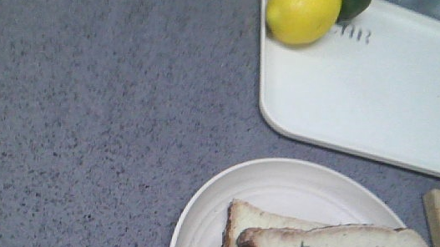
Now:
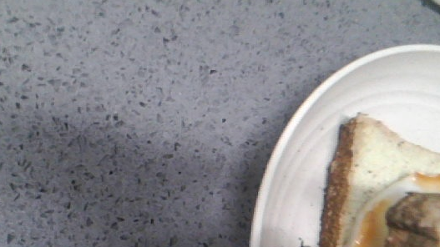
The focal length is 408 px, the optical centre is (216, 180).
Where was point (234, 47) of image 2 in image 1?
[159, 172]
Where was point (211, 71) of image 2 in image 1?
[146, 186]
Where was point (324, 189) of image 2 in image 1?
[221, 246]
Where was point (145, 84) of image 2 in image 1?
[107, 197]
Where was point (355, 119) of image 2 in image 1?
[231, 202]
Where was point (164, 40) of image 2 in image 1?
[118, 173]
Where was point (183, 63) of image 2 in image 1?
[129, 183]
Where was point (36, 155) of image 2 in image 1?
[44, 240]
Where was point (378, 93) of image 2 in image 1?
[249, 188]
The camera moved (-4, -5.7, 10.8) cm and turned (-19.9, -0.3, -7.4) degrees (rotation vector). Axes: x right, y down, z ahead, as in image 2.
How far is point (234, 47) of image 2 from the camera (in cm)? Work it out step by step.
Match in image 1: (159, 172)
Lens distortion: small
With the camera's turn undone = (159, 172) rotated by (19.9, 0.3, 7.4) degrees = (168, 16)
Shift in x = 168 - 234 = -66 px
Pixels from centre = 168 - 216 = -48 px
Depth = (focal length * move right - pixels from centre * move ahead) / shift = (408 * (-4) - (-48) * 10.8) / (-66) = (-1632 - (-518.4)) / (-66) = -1113.6 / (-66) = 16.9 cm
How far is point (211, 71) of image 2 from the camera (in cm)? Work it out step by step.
Match in image 1: (146, 186)
Lens distortion: small
With the camera's turn undone = (146, 186) rotated by (19.9, 0.3, 7.4) degrees = (153, 30)
Shift in x = 153 - 211 = -58 px
Pixels from centre = 153 - 216 = -63 px
Depth = (focal length * move right - pixels from centre * move ahead) / shift = (408 * (-4) - (-63) * 10.8) / (-58) = (-1632 - (-680.4)) / (-58) = -951.6 / (-58) = 16.4 cm
